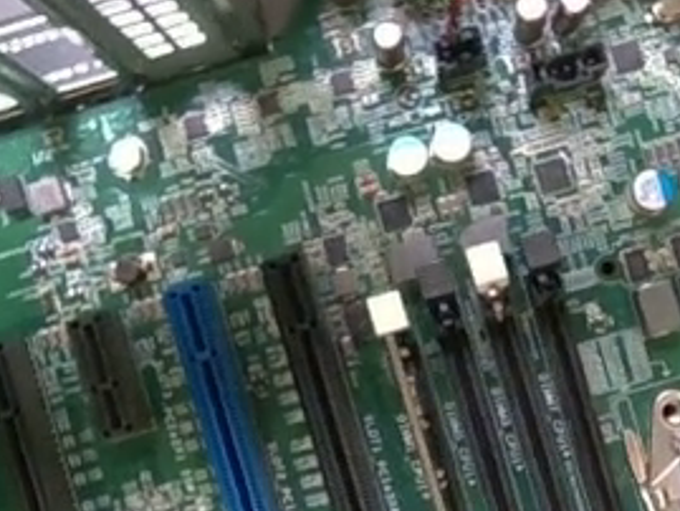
Find the distance between the point at (355, 284) and the camera.
[A] 3 centimetres
[B] 21 centimetres
[C] 6 centimetres
[D] 11 centimetres

B

Find the distance between the point at (342, 388) and the camera.
[A] 21 centimetres
[B] 9 centimetres
[C] 2 centimetres
[D] 4 centimetres

A

Find the distance between the point at (297, 254) and the camera.
[A] 12 centimetres
[B] 20 centimetres
[C] 35 centimetres

B

Find the distance between the point at (61, 218) and the camera.
[A] 22 centimetres
[B] 35 centimetres

A

Find the distance between the point at (618, 357) and the camera.
[A] 11 centimetres
[B] 4 centimetres
[C] 6 centimetres
[D] 20 centimetres

D

Find the distance between the point at (418, 117) and the camera.
[A] 10 centimetres
[B] 2 centimetres
[C] 5 centimetres
[D] 21 centimetres

D

Estimate how far from the lens the point at (516, 158) is.
[A] 96 centimetres
[B] 45 centimetres
[C] 21 centimetres
[D] 10 centimetres

C

